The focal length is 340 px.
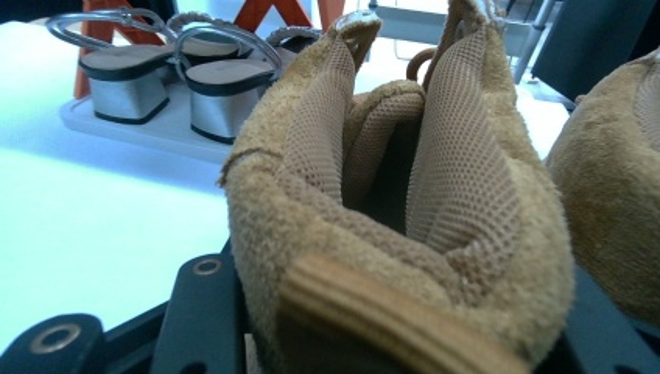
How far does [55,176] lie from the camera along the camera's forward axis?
0.27 m

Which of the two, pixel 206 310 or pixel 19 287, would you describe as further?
pixel 19 287

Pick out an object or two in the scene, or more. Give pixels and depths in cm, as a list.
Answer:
- sandals (129,91): 28.9 cm

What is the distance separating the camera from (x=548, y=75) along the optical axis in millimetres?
1705

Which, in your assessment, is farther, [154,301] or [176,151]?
[176,151]

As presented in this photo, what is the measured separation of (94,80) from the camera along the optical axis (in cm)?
28.2

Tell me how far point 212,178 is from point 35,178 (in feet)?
0.45

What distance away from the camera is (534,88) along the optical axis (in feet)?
6.23

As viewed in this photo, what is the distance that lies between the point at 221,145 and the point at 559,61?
6.230ft

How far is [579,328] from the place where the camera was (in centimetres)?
6.3

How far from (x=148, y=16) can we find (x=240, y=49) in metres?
0.14

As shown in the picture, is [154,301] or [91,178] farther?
[91,178]

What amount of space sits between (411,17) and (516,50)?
0.51m

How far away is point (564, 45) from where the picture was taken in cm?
159.6

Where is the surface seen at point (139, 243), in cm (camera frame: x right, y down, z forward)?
(-12.5, 3.7, 22.3)

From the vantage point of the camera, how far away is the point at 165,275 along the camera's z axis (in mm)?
207

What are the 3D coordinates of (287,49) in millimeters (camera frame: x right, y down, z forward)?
(-51, -172, 418)

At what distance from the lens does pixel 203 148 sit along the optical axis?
28.4cm
